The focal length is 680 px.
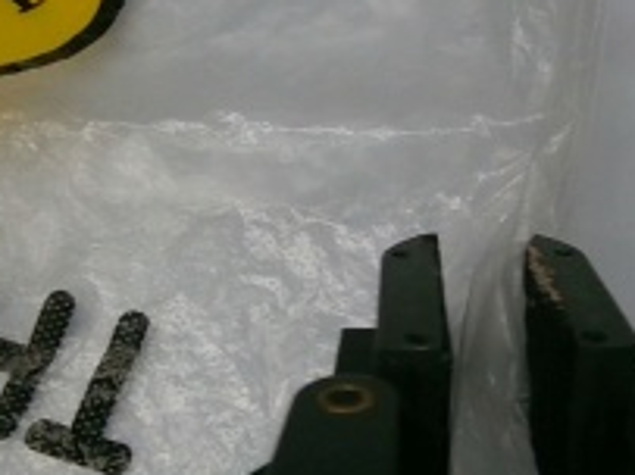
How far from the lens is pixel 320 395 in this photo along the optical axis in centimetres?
7.3

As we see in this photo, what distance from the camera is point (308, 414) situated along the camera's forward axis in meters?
0.070

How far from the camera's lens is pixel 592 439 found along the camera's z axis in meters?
0.074

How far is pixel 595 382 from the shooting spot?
0.073 meters
